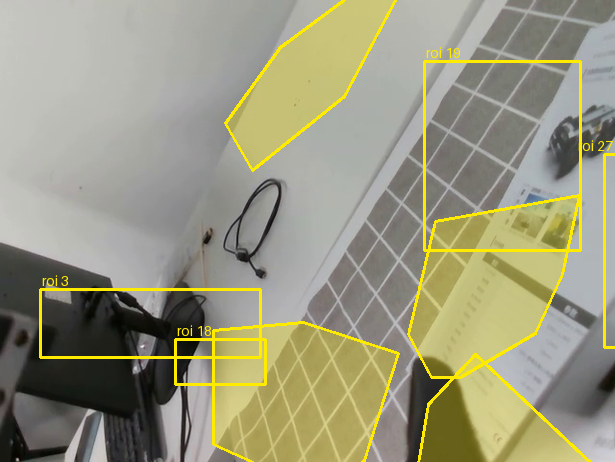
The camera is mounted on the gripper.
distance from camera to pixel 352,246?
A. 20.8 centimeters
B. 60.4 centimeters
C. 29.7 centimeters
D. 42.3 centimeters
B.

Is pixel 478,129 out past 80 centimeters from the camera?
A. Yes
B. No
B.

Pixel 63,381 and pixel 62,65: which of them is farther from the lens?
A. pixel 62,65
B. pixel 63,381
A.

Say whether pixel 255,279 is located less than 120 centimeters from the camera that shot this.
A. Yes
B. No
A.

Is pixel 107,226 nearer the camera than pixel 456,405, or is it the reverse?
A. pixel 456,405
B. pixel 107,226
A.

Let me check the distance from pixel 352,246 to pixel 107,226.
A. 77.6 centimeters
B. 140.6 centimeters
A.

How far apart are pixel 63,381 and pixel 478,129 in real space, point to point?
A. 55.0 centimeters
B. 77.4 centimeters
A.

